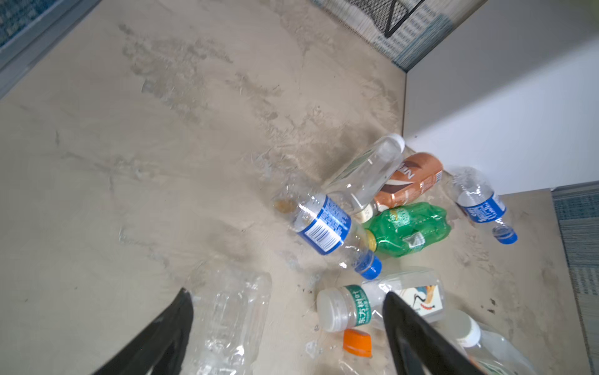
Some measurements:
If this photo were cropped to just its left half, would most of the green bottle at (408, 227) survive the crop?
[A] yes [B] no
[B]
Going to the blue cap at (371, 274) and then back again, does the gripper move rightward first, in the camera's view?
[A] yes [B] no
[A]
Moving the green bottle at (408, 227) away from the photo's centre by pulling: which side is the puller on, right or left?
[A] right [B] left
[A]
